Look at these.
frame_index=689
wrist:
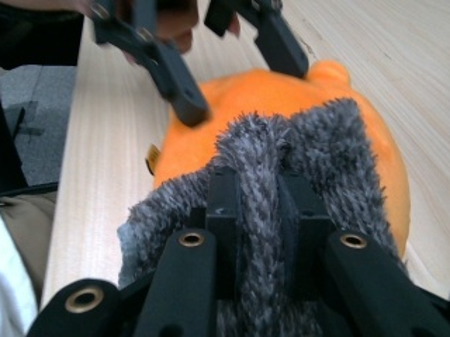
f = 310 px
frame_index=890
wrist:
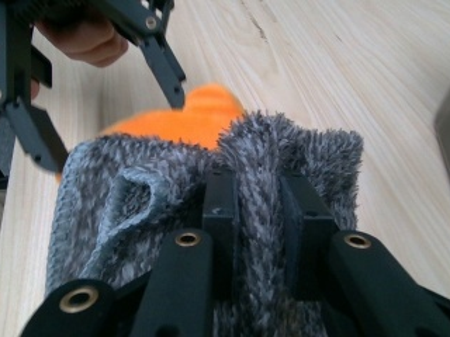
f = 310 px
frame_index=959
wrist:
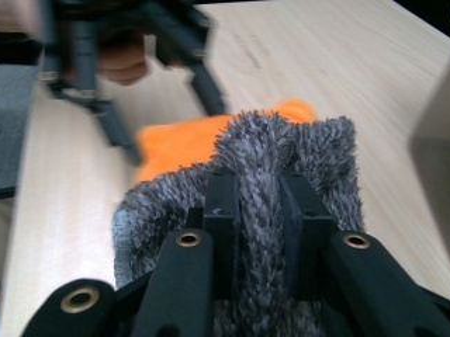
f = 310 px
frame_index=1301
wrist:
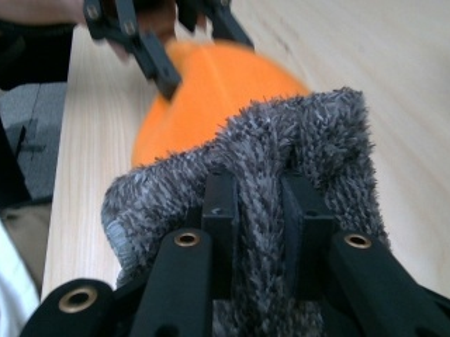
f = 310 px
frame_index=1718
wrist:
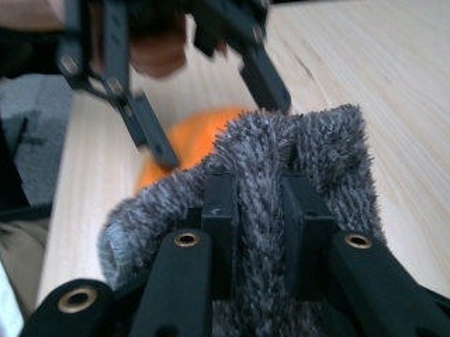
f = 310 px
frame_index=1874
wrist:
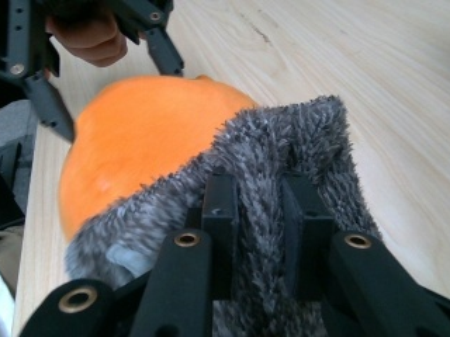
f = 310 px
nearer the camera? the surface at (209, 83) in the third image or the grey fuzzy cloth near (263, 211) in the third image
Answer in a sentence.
From the camera's viewpoint, the closer of the surface at (209, 83) in the third image and the grey fuzzy cloth near (263, 211) in the third image is the grey fuzzy cloth near (263, 211) in the third image.
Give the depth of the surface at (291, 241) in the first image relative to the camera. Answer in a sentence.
The surface at (291, 241) in the first image lies at roughly 7.5 centimetres from the camera.
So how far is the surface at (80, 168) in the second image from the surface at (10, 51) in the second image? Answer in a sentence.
The segment joining the surface at (80, 168) in the second image and the surface at (10, 51) in the second image has a length of 8.5 centimetres.
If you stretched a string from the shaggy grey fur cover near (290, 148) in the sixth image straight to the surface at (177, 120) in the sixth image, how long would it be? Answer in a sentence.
The surface at (177, 120) in the sixth image lies at a distance from the shaggy grey fur cover near (290, 148) in the sixth image of about 5.3 centimetres.
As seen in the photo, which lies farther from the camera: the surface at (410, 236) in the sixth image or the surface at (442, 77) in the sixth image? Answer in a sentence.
Looking at the surface at (410, 236) in the sixth image and the surface at (442, 77) in the sixth image, the one further back is the surface at (442, 77) in the sixth image.
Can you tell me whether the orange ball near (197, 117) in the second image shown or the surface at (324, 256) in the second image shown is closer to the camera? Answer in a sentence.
Of the orange ball near (197, 117) in the second image shown and the surface at (324, 256) in the second image shown, the lower depth value goes to the surface at (324, 256) in the second image shown.
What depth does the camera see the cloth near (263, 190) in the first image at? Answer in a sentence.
The camera sees the cloth near (263, 190) in the first image at a depth of 8.5 centimetres.
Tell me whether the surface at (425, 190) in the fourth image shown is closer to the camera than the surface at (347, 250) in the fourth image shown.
No.
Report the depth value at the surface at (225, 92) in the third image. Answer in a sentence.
Relative to the camera, the surface at (225, 92) in the third image sits at a depth of 35.3 centimetres.
